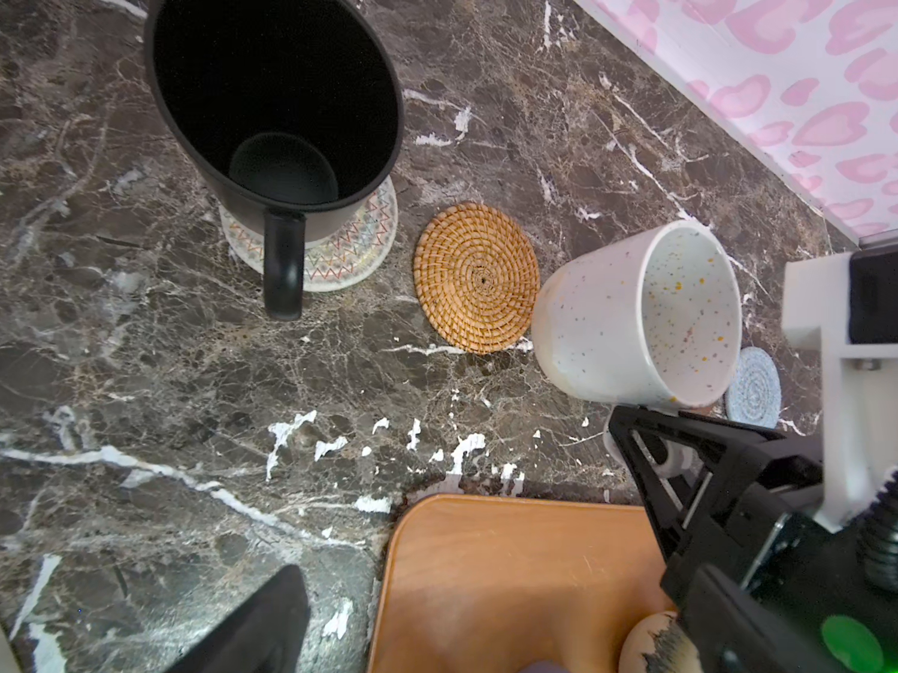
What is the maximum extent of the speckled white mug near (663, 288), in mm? 116 mm
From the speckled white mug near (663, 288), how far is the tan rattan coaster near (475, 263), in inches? 5.3 in
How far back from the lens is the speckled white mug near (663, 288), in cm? 25.5 cm
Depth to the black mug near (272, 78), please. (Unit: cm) 20.1 cm
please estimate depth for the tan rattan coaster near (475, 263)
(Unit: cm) 30.5 cm
